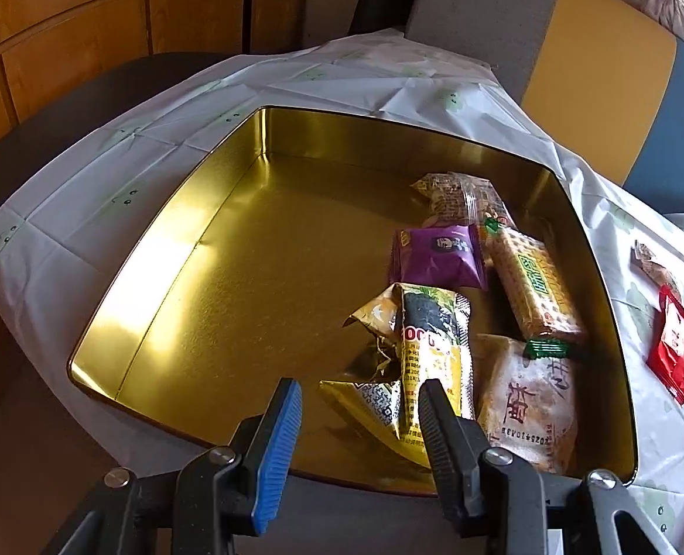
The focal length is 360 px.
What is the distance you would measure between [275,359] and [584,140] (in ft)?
3.316

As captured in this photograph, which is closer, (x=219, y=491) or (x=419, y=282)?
(x=219, y=491)

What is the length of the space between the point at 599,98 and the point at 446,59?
1.493 ft

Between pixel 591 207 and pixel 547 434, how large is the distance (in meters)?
0.312

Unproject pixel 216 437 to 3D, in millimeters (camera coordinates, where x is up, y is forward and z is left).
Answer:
(-81, 165, 65)

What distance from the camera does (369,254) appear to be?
25.3 centimetres

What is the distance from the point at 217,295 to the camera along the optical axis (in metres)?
0.221

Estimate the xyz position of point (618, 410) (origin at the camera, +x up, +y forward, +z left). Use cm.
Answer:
(-6.9, 14.0, -14.5)

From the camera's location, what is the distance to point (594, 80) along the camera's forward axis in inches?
26.75

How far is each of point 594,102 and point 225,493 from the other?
3.567 feet

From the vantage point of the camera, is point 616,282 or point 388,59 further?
point 388,59

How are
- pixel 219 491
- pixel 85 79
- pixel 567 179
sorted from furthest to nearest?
pixel 85 79 > pixel 567 179 > pixel 219 491

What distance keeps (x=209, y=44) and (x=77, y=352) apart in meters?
1.038

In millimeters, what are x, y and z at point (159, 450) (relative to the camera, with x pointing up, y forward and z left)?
(-89, 156, 97)

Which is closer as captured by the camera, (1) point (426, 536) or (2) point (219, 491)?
(2) point (219, 491)

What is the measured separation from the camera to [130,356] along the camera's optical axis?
0.596ft

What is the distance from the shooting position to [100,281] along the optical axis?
0.221 m

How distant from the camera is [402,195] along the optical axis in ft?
0.985

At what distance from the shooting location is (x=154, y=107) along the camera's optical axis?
0.400 m

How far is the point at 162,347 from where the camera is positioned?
193 mm

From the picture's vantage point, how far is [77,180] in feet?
0.968

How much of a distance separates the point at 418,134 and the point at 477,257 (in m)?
0.134

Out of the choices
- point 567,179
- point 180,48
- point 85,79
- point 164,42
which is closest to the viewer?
point 567,179
